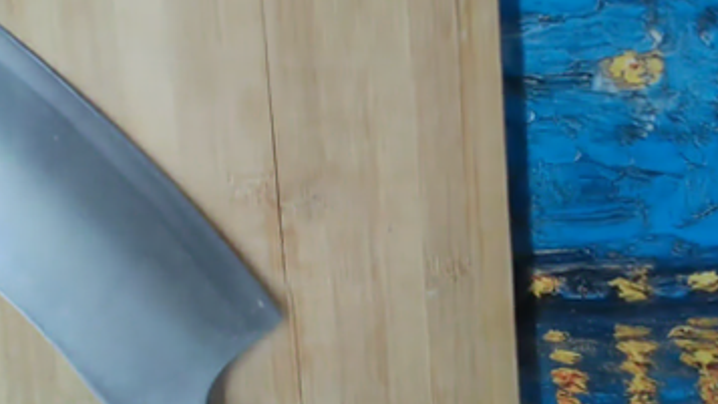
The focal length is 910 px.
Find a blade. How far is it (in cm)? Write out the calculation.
Location: (9, 171)
Edges: (8, 301), (142, 154)
Apparent size = √((142 - 8)² + (301 - 154)²) = 199 px
True size ≈ 8.3 cm
Distance from the camera = focal length · true size / apparent size = 910 · 8.3 / 199 = 38.0 cm
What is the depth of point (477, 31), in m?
0.375
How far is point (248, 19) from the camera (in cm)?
37.0
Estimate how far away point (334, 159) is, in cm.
37.8
